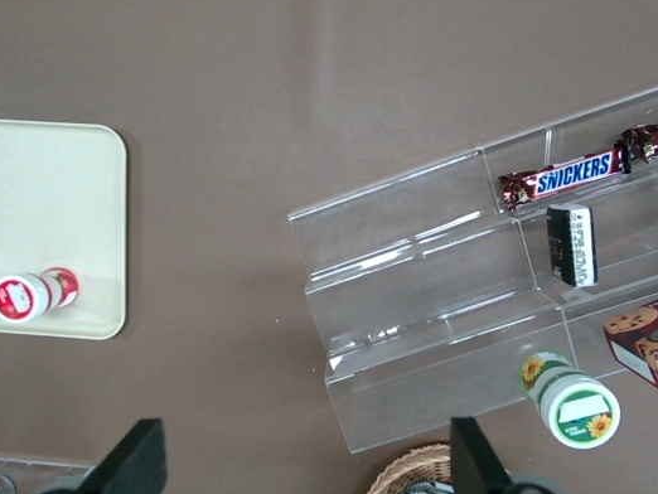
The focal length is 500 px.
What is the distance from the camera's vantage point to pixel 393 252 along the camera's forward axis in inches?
22.42

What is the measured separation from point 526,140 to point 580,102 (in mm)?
69

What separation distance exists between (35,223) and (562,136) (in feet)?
2.020

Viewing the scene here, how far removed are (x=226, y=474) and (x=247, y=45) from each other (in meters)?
0.515

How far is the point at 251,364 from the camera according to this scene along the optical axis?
61.0 cm

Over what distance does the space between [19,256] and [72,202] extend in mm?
97

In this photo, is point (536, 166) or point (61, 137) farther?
point (61, 137)

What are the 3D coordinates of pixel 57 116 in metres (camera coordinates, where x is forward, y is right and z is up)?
(0.591, -0.312, 0.150)

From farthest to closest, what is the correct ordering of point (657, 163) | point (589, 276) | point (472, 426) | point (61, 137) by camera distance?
point (61, 137), point (657, 163), point (589, 276), point (472, 426)

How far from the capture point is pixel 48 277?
570 mm

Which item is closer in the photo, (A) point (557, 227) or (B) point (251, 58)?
(A) point (557, 227)

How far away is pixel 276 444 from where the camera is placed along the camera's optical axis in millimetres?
622

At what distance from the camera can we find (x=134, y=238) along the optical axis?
23.66 inches

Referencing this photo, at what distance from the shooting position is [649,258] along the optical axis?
1.756 ft

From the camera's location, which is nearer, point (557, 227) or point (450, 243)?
point (557, 227)

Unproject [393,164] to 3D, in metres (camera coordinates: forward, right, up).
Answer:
(0.561, 0.073, 0.093)

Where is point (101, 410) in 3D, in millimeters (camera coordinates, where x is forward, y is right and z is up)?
(638, -284, -205)

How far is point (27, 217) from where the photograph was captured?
0.612m

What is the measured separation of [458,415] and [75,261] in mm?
472

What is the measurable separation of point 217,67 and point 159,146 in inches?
4.42

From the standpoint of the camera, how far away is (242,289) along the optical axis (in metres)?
0.598

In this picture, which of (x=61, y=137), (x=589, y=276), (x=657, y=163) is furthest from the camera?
(x=61, y=137)

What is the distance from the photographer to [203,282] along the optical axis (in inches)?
23.67
